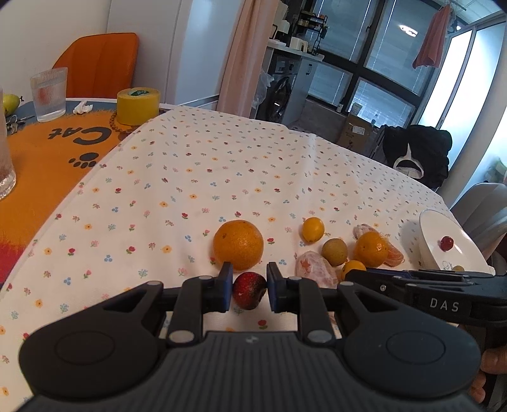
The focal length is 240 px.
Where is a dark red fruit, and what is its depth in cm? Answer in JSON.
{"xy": [249, 288], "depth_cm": 12.9}
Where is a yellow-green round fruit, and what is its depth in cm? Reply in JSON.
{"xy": [335, 252], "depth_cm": 21.7}
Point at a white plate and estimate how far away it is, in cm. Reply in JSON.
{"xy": [435, 225], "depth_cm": 30.4}
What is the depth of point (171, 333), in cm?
6.0
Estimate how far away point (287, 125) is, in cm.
236.3
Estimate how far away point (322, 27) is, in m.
1.933
